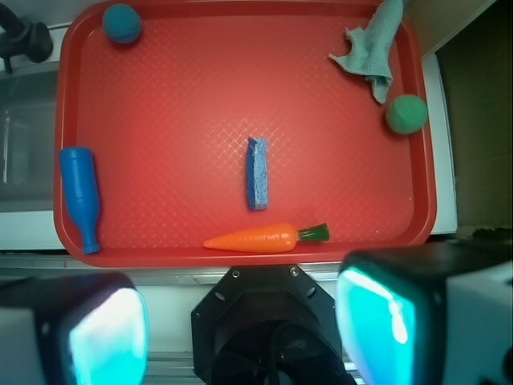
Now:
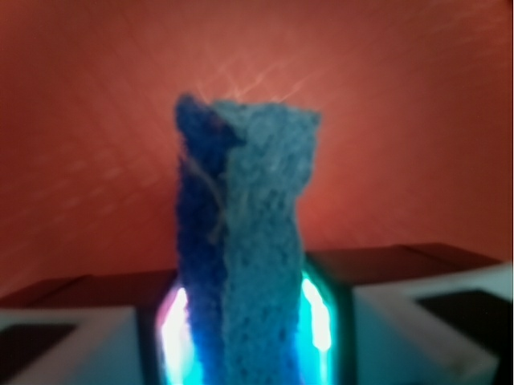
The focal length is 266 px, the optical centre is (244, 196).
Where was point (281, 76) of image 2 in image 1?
[246, 132]
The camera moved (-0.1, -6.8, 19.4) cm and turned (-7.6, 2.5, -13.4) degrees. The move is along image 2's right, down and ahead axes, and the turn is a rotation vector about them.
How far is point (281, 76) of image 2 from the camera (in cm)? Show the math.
In image 1: (246, 132)
Lens distortion: small
Without the rotation = (246, 132) rotated by (7.6, -2.5, 13.4) degrees = (254, 95)
Parallax in x = 254 - 281 = -27 px
Pixels from centre = 254 - 244 = 10 px
Depth = (focal length * move right - pixels from centre * move ahead) / parallax = (266 * (-0.1) - 10 * 19.4) / (-27) = (-26.6 - 194) / (-27) = -220.6 / (-27) = 8.2 cm
